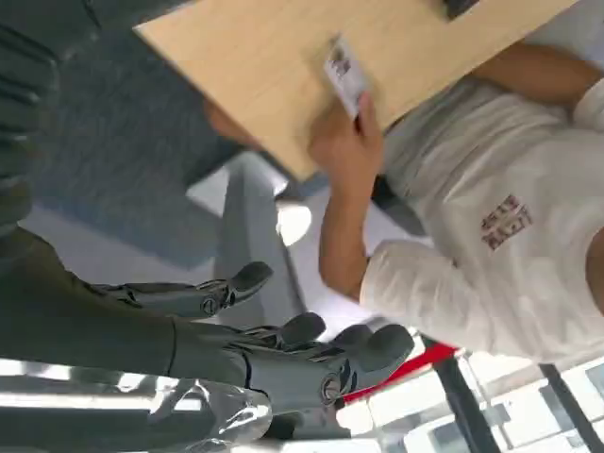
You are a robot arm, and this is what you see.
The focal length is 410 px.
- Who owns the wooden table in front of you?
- I can't tell who owns the table from a photo.
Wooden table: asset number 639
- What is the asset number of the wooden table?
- It's 639
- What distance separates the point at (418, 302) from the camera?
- 65.5 centimetres
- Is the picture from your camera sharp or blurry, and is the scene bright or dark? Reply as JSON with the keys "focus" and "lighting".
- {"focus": "blurry", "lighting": "bright"}
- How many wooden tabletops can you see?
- Just one
